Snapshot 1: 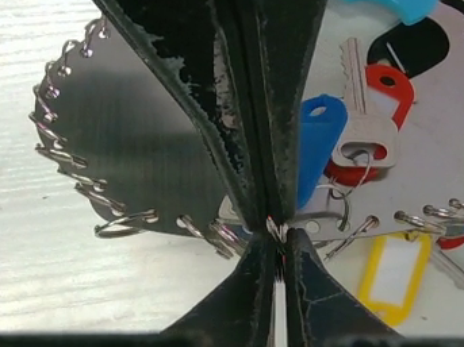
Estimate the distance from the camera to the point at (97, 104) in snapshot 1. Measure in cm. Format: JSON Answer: {"result_cm": 16.5}
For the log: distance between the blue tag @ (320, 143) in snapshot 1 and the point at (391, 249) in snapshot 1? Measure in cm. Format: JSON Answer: {"result_cm": 7.7}
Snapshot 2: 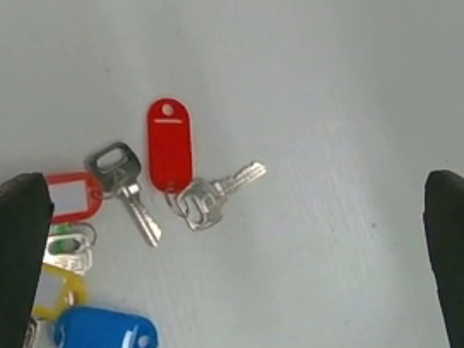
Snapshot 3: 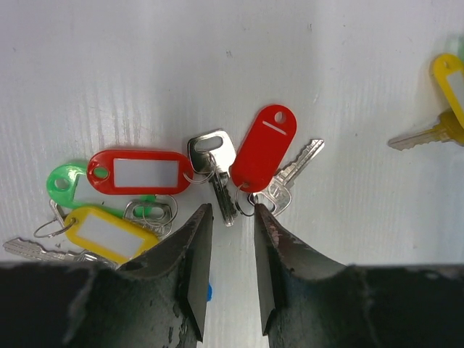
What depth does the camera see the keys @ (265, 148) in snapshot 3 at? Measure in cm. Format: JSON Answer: {"result_cm": 14.8}
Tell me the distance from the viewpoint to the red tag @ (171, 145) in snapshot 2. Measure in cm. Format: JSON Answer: {"result_cm": 33.5}
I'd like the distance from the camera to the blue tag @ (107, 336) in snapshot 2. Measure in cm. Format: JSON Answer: {"result_cm": 30.7}
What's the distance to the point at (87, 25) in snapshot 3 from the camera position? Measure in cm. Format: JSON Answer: {"result_cm": 12.3}
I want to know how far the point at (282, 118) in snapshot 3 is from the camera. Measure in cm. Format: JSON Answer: {"result_cm": 14.7}
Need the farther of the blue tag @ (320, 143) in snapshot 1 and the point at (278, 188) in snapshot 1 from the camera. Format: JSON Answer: {"result": "blue tag @ (320, 143) in snapshot 1"}
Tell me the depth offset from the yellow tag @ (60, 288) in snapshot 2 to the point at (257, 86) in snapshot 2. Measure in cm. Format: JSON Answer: {"result_cm": 6.0}
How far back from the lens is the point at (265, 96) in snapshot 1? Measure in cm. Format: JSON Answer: {"result_cm": 9.1}
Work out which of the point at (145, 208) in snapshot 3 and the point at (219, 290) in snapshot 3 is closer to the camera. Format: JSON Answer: {"result": "point at (145, 208) in snapshot 3"}
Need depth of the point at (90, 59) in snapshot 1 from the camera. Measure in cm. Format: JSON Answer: {"result_cm": 16.8}
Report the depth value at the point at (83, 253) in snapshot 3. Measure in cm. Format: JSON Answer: {"result_cm": 14.3}
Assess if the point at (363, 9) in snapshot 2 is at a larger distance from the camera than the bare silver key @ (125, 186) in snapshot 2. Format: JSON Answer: {"result": true}
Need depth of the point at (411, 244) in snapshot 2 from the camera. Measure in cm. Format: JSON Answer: {"result_cm": 38.9}
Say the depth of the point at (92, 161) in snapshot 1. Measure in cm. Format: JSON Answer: {"result_cm": 16.5}
